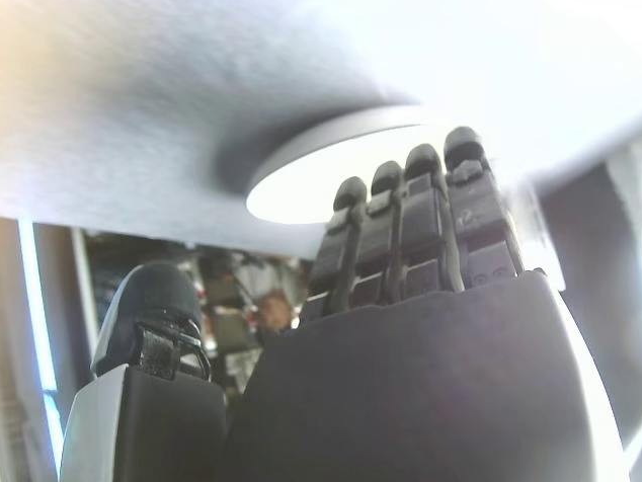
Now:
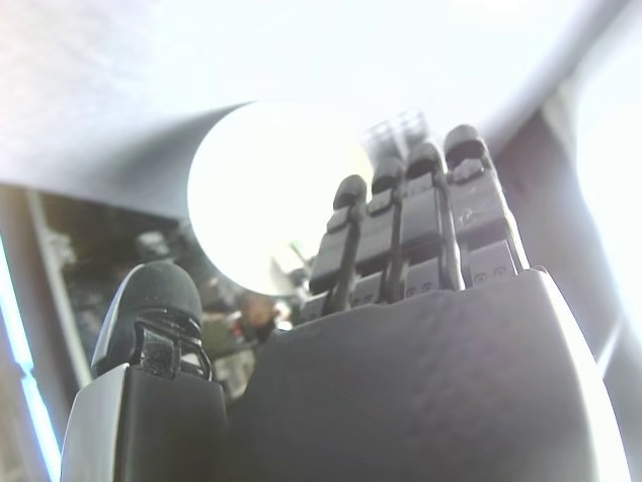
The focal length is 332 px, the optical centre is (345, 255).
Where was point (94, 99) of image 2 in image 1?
[145, 164]
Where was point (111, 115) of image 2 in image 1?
[161, 176]
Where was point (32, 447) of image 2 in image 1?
[48, 466]
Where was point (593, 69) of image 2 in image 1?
out of view
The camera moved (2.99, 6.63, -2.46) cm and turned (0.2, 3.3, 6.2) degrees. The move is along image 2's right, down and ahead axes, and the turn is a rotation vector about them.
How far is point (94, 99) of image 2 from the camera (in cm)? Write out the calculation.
Same point in image 1: (145, 164)
Lens distortion: small
Without the rotation = (145, 164) rotated by (-0.2, -3.3, -6.2) degrees = (109, 186)
Disparity in y = 186 - 99 = 87 px
Pixels from centre = 186 - 255 = -69 px
Depth = (focal length * move down - pixels from centre * move ahead) / disparity = (332 * 6.63 - (-69) * (-2.46)) / 87 = (2201.16 - 169.74) / 87 = 2031.42 / 87 = 23.3 cm
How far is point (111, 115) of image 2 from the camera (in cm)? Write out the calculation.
Same point in image 1: (161, 176)
Lens distortion: small
Without the rotation = (161, 176) rotated by (-0.2, -3.3, -6.2) degrees = (128, 197)
Disparity in y = 197 - 115 = 82 px
Pixels from centre = 197 - 255 = -58 px
Depth = (focal length * move down - pixels from centre * move ahead) / disparity = (332 * 6.63 - (-58) * (-2.46)) / 82 = (2201.16 - 142.68) / 82 = 2058.48 / 82 = 25.1 cm
